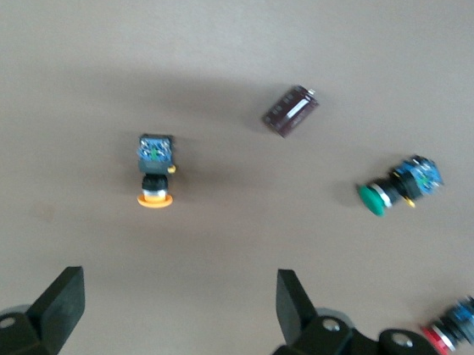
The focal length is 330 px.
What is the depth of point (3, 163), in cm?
38.9
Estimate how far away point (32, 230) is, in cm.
41.3
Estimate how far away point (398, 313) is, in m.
0.434
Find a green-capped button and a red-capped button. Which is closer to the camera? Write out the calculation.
Green-capped button: pixel (398, 187), depth ≈ 36.3 cm
Red-capped button: pixel (448, 334), depth ≈ 41.9 cm
Comparison: 36.3 < 41.9
Closer to the camera: green-capped button
